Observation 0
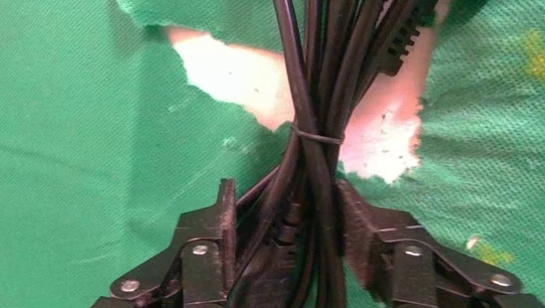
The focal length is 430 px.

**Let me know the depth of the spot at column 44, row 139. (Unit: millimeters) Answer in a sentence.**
The spot at column 44, row 139 sits about 213 mm away.

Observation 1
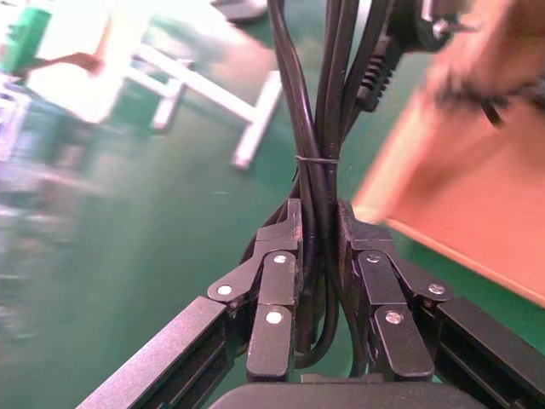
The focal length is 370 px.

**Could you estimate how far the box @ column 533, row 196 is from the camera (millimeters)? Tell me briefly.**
Somewhere near 327 mm.

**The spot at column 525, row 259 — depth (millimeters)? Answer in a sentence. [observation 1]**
The camera is 319 mm from the spot at column 525, row 259.

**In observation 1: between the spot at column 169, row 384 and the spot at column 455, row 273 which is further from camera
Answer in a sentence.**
I think the spot at column 455, row 273.

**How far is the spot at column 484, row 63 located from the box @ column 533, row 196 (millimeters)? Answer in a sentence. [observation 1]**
It's about 148 mm.

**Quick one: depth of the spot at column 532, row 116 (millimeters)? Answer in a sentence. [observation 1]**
It's about 343 mm away.

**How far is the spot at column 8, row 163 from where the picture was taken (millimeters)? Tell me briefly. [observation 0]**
Depth: 221 mm.

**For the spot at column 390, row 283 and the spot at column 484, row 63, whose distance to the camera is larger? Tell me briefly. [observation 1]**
The spot at column 484, row 63.

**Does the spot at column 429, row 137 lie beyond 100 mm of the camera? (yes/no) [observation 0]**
yes

